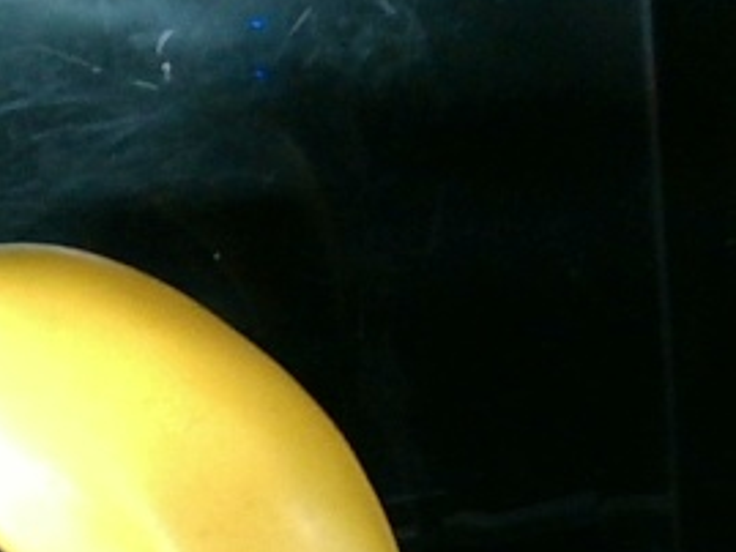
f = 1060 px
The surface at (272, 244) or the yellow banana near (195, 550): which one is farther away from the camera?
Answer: the surface at (272, 244)
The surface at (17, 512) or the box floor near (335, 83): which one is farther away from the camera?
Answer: the box floor near (335, 83)
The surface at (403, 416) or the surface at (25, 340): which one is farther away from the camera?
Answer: the surface at (403, 416)
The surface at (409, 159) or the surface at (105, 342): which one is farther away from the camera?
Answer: the surface at (409, 159)
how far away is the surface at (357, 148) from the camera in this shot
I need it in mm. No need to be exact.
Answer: 220 mm
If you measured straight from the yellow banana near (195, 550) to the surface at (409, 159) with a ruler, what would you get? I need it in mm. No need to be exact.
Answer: 123 mm
